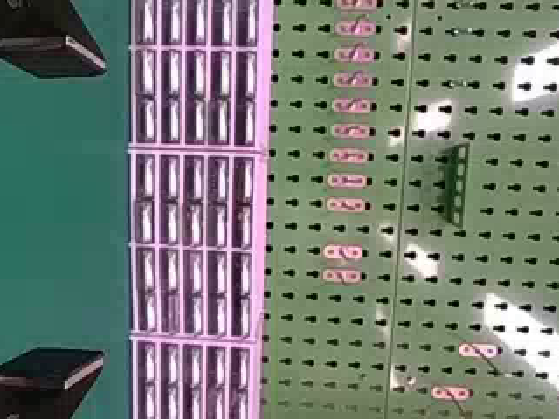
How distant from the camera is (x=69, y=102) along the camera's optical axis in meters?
0.48

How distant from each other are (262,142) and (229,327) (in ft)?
1.10

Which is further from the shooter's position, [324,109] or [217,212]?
[324,109]

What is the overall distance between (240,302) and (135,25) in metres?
0.50

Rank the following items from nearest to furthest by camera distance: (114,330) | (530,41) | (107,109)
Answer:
(107,109), (114,330), (530,41)

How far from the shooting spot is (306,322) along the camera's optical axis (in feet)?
2.65

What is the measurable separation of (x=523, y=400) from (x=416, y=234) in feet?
1.43

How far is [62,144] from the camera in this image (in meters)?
0.47

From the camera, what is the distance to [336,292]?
0.80 m

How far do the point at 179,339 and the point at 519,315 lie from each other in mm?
690

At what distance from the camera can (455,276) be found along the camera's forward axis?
30.54 inches

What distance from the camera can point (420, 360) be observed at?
798mm

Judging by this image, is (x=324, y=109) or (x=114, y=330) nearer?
(x=114, y=330)

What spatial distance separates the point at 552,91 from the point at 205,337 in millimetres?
815

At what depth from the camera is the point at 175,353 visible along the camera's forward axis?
67.2 centimetres

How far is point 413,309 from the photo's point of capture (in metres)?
0.79

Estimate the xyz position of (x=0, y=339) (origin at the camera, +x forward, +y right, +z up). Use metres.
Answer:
(0.390, -0.288, -0.135)

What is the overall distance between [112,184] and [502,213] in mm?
737

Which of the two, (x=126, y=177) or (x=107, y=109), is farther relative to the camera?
(x=126, y=177)

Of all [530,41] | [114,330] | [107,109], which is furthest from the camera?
[530,41]

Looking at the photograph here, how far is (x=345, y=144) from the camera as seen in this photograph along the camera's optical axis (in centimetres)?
76.7

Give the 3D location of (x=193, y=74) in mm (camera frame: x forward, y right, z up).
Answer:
(631, -144, 226)

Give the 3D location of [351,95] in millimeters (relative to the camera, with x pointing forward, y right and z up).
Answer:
(757, 146, 230)
